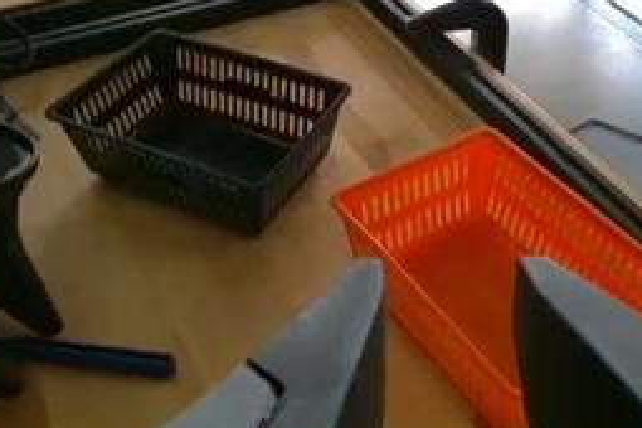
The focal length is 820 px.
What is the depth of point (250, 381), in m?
0.070
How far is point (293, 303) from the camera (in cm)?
44.7
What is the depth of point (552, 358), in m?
0.087
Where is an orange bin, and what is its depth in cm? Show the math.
Location: (507, 235)
Opposite edges: (409, 335), (575, 192)
Size in the image = √((575 − 409)² + (335 − 192)²) = 219 px
Actual size ≈ 11.7 cm
Depth = focal length × actual size ÷ size in the image = 820 × 11.7 ÷ 219 = 43.8 cm
